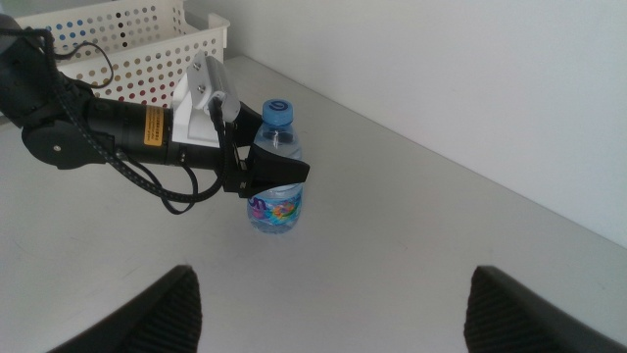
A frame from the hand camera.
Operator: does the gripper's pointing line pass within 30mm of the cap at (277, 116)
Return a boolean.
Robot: False
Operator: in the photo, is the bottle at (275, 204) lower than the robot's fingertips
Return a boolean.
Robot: False.
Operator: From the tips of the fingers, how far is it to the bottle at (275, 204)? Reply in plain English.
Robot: The fingertips are 363mm from the bottle at (275, 204).
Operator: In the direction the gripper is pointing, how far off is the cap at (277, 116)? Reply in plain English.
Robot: It's 322mm.
